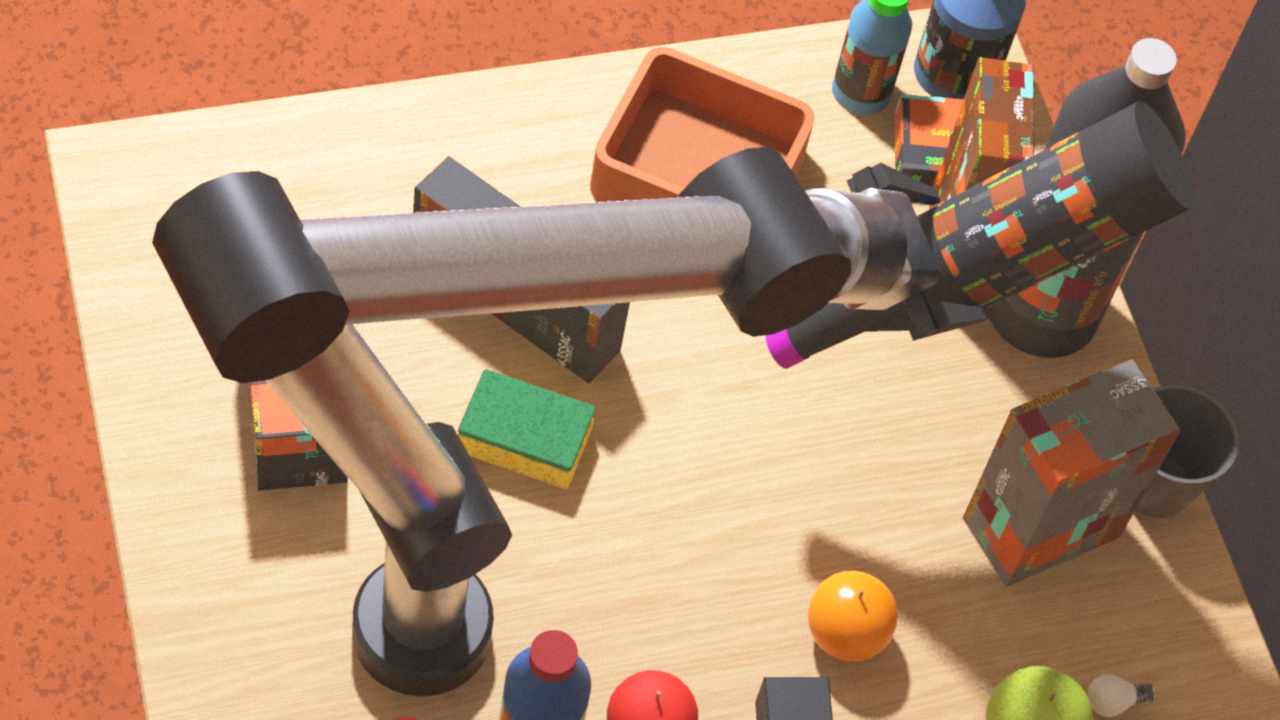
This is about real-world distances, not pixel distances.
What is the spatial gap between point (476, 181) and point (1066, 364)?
466 mm

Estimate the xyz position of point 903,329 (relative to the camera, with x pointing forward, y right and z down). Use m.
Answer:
(1.745, 0.176, -0.020)

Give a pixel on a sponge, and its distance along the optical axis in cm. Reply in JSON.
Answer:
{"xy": [526, 428], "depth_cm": 185.4}

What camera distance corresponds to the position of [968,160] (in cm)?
187.6

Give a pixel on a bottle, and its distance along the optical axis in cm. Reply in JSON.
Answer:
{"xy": [1028, 224], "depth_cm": 167.0}

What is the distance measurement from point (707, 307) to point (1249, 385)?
26.72 inches

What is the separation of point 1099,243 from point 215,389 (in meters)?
0.64

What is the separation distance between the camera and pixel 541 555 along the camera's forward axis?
1839 millimetres

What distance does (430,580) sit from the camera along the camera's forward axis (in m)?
1.63

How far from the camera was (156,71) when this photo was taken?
2829 millimetres

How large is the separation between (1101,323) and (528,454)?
465 mm

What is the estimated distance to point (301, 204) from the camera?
1972 millimetres

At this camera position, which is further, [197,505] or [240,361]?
[197,505]

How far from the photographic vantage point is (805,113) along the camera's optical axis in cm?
200.5

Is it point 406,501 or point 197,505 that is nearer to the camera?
point 406,501

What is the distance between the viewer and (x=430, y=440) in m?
1.54

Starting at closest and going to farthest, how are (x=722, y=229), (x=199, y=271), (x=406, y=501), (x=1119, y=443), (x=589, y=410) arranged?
(x=199, y=271), (x=722, y=229), (x=406, y=501), (x=1119, y=443), (x=589, y=410)

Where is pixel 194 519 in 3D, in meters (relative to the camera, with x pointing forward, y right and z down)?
(1.825, -0.311, 0.111)

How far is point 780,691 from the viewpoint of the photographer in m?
1.75
